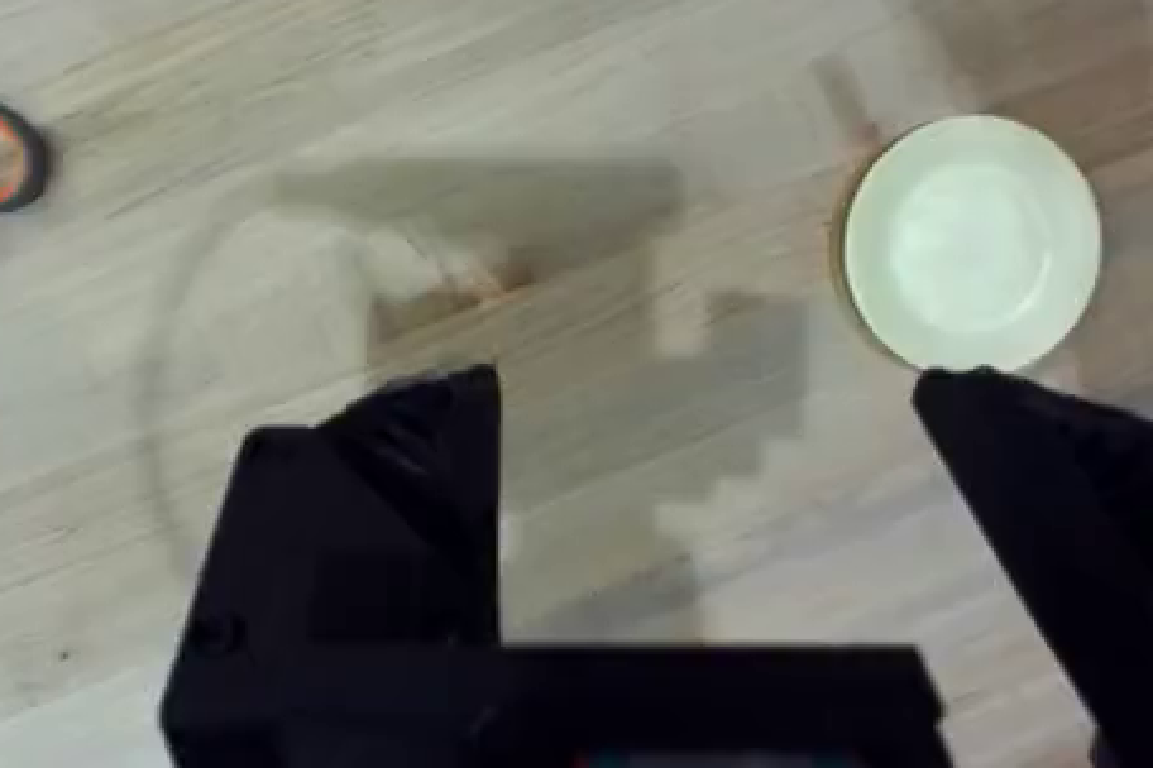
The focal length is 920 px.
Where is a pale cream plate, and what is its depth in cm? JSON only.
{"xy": [972, 241], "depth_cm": 40.6}
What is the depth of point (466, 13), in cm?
39.5
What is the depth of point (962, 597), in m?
0.419
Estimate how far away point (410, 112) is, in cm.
39.6
